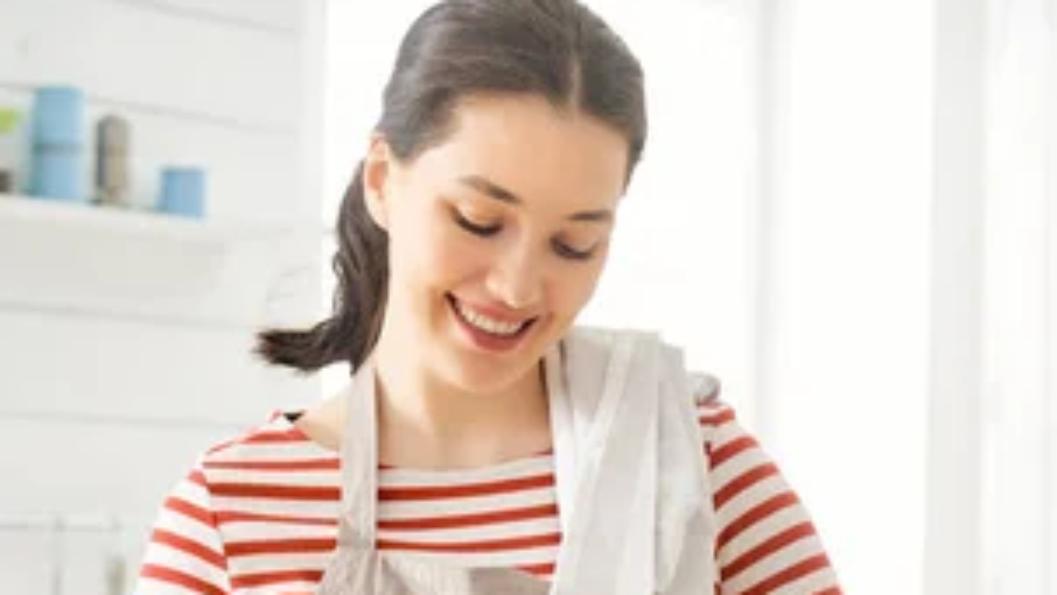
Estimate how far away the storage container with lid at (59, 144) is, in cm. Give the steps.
Edge pixels: (60, 86), (60, 201)
True size ≈ 16.3 cm
Apparent size = 201 − 86 = 115 px
Focal length ≈ 2750 px
Distance from the camera = focal length × true size / apparent size = 2750 × 16.3 / 115 = 389.8 cm
